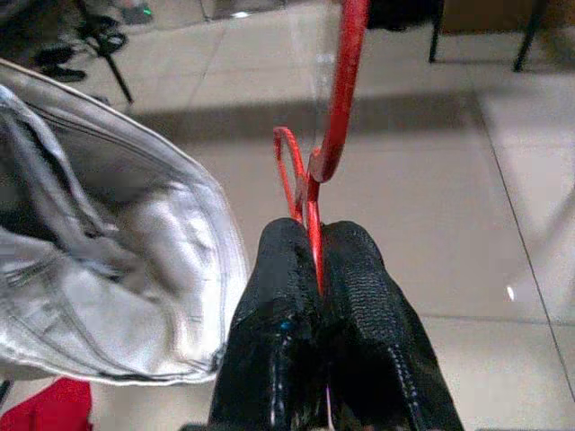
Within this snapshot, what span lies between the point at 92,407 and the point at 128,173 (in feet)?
2.458

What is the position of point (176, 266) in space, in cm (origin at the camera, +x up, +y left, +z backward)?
(-4.8, 10.1, -32.6)

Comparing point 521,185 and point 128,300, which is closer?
point 128,300

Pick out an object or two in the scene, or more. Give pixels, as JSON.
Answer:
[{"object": "red wire", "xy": [314, 242]}]

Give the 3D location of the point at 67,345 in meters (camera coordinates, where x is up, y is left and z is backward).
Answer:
(-0.096, 0.161, -0.260)

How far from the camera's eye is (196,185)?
13.73 inches

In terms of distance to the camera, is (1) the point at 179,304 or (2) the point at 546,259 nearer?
(1) the point at 179,304

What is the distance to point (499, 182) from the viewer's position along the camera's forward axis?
3.427ft

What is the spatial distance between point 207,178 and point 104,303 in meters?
0.144

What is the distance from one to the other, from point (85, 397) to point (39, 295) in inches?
29.13

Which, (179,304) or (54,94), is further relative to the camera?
(179,304)

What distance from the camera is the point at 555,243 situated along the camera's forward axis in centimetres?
90.9

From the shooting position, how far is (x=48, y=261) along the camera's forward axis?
0.830 feet

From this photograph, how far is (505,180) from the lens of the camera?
104.9 cm

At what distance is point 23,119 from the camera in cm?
21.4

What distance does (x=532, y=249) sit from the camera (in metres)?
0.907

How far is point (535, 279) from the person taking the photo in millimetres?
859

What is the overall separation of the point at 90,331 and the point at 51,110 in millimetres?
164
